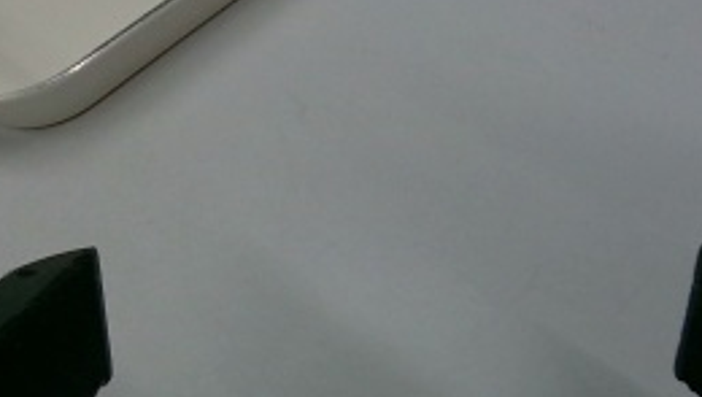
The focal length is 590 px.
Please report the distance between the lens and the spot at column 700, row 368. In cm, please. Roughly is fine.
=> About 8 cm
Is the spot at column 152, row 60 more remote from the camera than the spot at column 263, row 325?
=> Yes
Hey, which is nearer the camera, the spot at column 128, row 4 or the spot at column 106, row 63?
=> The spot at column 106, row 63
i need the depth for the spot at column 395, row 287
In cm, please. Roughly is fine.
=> About 13 cm
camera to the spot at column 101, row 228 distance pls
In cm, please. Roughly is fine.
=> About 15 cm
